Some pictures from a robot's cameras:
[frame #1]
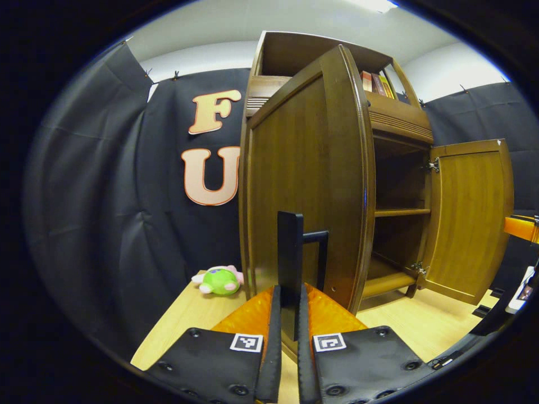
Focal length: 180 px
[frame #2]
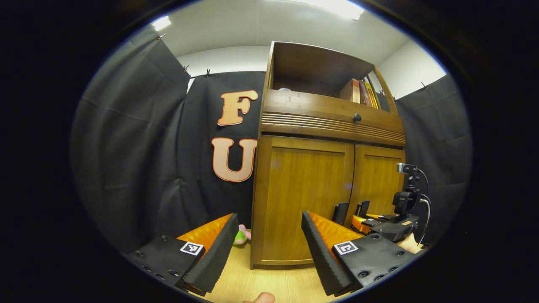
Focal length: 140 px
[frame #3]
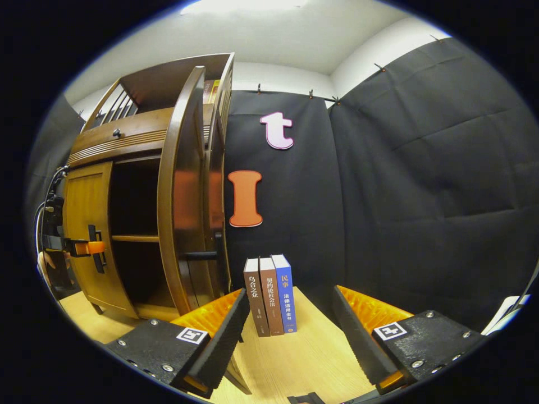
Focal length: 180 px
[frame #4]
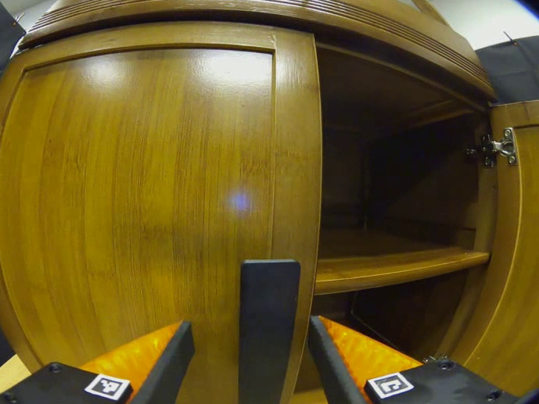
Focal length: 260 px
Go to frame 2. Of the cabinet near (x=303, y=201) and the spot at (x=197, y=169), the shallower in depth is the cabinet near (x=303, y=201).
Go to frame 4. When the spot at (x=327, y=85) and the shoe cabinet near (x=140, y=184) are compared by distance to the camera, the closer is the shoe cabinet near (x=140, y=184).
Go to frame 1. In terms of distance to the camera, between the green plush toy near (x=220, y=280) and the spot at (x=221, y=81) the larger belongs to the spot at (x=221, y=81).
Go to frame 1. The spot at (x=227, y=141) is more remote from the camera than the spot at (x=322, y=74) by 27.6 inches.
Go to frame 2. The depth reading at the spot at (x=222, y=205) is 35.3 inches.
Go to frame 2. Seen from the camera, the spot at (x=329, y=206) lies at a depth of 13.1 inches.
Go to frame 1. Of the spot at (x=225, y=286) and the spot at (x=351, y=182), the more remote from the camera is the spot at (x=225, y=286).
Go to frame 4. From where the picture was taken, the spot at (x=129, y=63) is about 5.0 inches away.
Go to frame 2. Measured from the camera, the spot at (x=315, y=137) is 13.7 inches away.
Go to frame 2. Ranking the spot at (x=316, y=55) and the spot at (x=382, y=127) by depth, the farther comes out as the spot at (x=316, y=55).
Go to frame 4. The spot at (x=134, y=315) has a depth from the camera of 5.2 inches.
